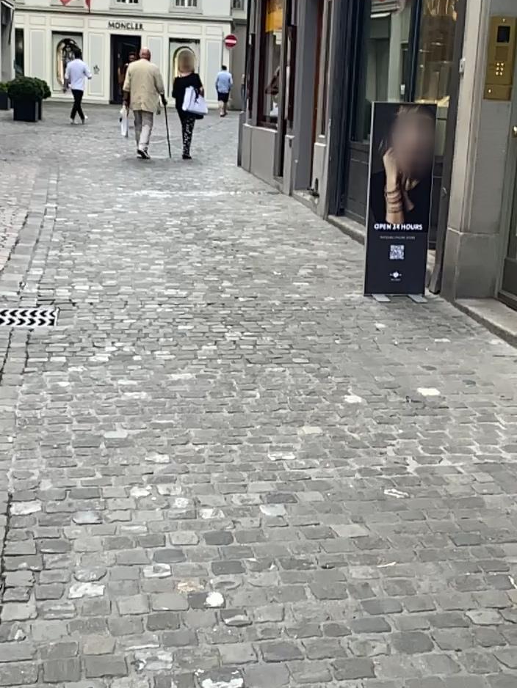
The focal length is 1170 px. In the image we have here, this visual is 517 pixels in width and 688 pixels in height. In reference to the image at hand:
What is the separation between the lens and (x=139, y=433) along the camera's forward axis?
443cm

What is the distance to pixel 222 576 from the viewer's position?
3.30m

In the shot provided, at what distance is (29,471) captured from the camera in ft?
13.2

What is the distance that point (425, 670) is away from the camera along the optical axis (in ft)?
9.18

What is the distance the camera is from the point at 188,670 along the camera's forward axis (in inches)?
109

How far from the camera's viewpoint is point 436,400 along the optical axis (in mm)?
4949

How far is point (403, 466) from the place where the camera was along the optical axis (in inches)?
165
